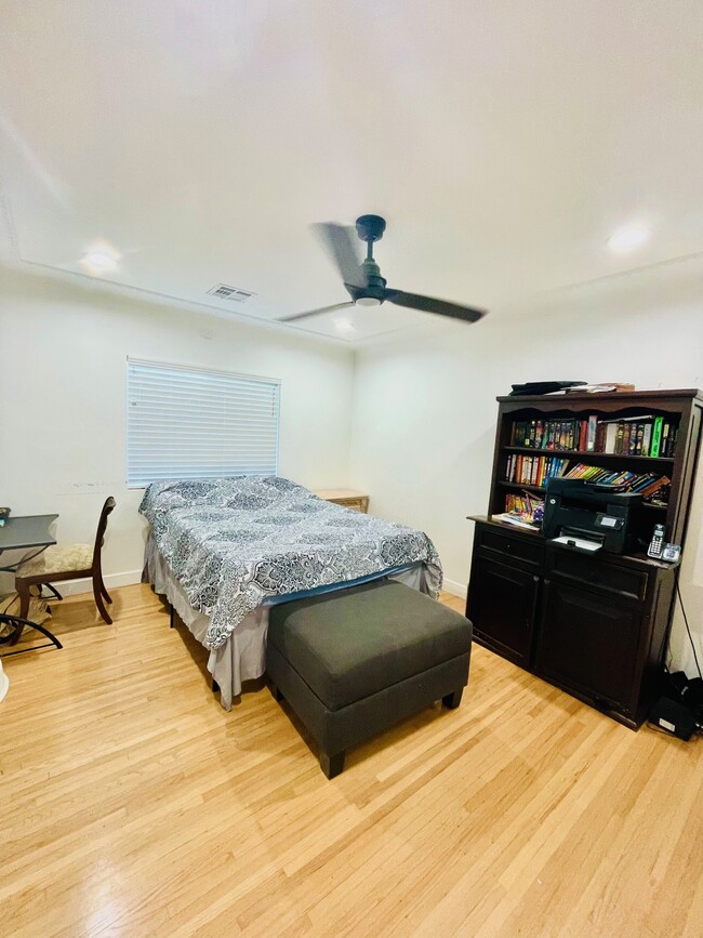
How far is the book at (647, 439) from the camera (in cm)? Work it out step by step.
Opposite edges: (649, 422), (644, 456)
Actual span ≈ 19.6 cm
Span in pixels = sqrt((649 - 644)^2 + (456 - 422)^2) = 34 px
Focal length ≈ 390 px
Depth = focal length * actual span / span in pixels = 390 * 19.6 / 34 = 224.8 cm
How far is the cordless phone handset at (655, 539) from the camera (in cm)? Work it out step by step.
Opposite edges: (661, 524), (652, 558)
Actual span ≈ 18.7 cm
Span in pixels = sqrt((661 - 652)^2 + (558 - 524)^2) = 35 px
Depth = focal length * actual span / span in pixels = 390 * 18.7 / 35 = 208.4 cm
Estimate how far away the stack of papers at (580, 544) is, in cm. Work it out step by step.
Opposite edges: (553, 538), (601, 548)
Actual span ≈ 28.6 cm
Span in pixels = sqrt((601 - 553)^2 + (548 - 538)^2) = 49 px
Depth = focal length * actual span / span in pixels = 390 * 28.6 / 49 = 227.6 cm
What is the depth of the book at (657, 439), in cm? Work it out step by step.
Opposite edges: (659, 416), (654, 457)
Actual span ≈ 23.5 cm
Span in pixels = sqrt((659 - 654)^2 + (457 - 416)^2) = 41 px
Depth = focal length * actual span / span in pixels = 390 * 23.5 / 41 = 223.5 cm
